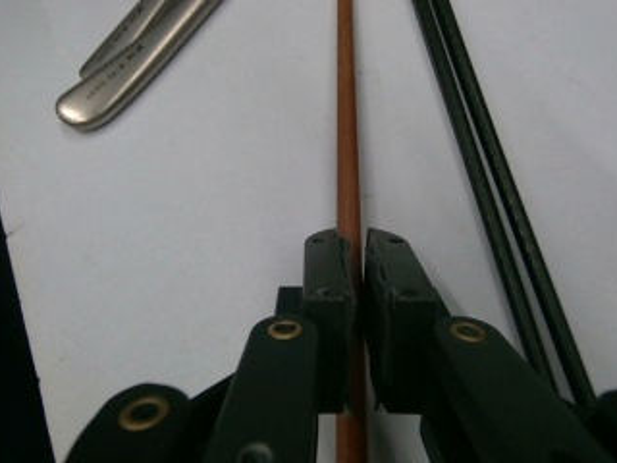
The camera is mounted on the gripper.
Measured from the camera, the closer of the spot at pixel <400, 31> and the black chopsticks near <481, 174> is the black chopsticks near <481, 174>.
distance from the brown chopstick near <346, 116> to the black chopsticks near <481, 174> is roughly 5 cm
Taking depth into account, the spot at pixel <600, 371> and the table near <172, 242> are 12 cm apart.
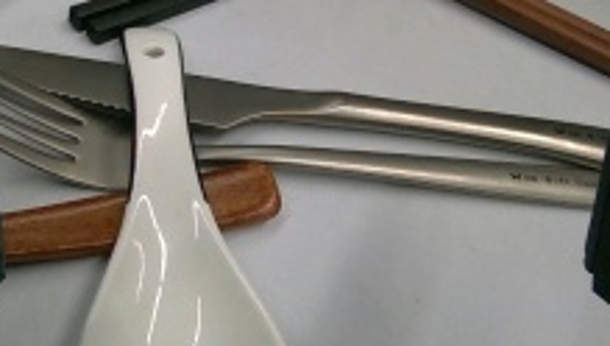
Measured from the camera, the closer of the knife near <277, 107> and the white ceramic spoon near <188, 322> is the white ceramic spoon.
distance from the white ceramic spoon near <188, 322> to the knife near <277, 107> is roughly 7 cm
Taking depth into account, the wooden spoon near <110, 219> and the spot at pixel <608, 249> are 10 cm apart.
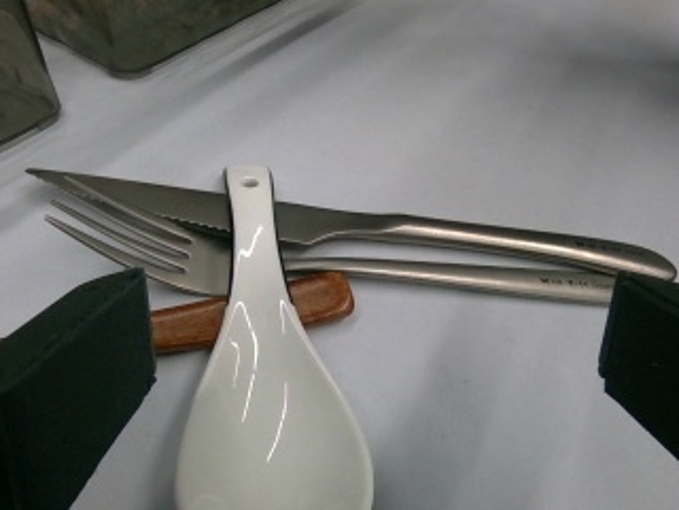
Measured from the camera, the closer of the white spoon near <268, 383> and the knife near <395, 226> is the white spoon.
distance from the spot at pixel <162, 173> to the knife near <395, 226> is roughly 9 cm
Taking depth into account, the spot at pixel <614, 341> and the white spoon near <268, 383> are 8 cm apart.
